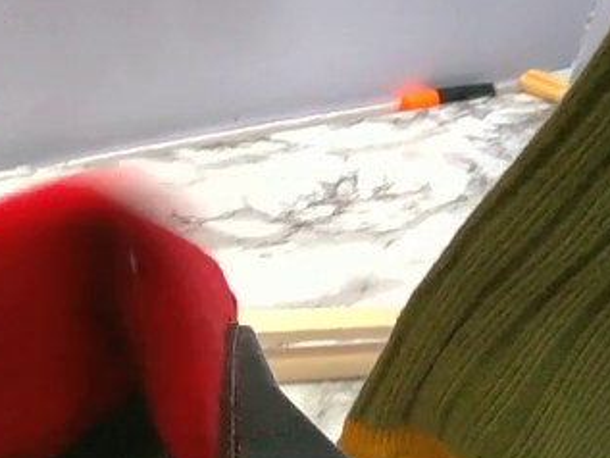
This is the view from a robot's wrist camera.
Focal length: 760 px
Is it the surface at column 68, row 58 or the surface at column 262, row 376 that's closer to the camera?

The surface at column 262, row 376 is nearer.

Checking: how far is the surface at column 20, row 91 from my camera right now?

19.7 in.

Of the surface at column 553, row 83 and the surface at column 510, row 154, which sits deeper in the scene?

I'd go with the surface at column 553, row 83.

Is the surface at column 274, row 147 more remote from the camera than the surface at column 557, row 10?

no

I'm wondering how far the surface at column 20, row 91 is from the surface at column 510, row 154.

Roughly 15.1 in.

